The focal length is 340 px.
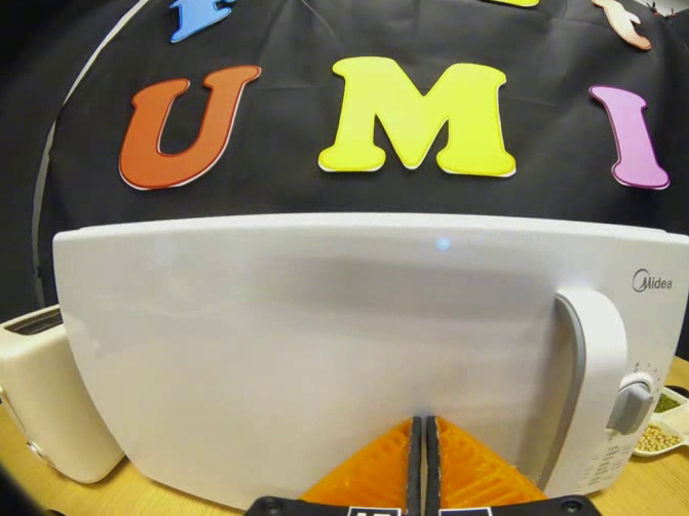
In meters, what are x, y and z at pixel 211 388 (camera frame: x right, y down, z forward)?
(-0.074, 0.073, 0.150)

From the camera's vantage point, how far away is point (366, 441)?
14.1 cm

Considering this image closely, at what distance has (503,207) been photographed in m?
0.50

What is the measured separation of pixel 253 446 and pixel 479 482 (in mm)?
128

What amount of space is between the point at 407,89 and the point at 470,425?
605 mm

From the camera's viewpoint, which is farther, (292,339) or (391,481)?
(292,339)

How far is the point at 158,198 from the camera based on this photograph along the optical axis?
1.842ft

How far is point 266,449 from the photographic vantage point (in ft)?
0.49

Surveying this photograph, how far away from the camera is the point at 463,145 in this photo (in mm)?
517

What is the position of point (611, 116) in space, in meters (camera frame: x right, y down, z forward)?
(0.522, -0.365, 0.457)

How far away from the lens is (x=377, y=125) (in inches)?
21.10

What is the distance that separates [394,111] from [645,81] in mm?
665

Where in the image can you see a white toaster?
[39,391]

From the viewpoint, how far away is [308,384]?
5.55 inches

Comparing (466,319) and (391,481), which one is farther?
(466,319)

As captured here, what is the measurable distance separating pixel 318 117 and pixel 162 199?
0.34m

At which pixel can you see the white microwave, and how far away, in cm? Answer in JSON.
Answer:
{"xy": [352, 351], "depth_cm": 13.6}

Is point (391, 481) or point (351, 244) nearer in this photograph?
point (391, 481)

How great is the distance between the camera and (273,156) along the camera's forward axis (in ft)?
1.80
